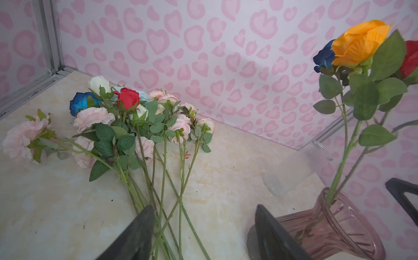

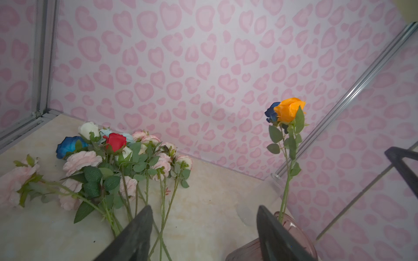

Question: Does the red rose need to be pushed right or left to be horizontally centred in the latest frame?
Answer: right

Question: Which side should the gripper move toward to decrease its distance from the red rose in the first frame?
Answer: left

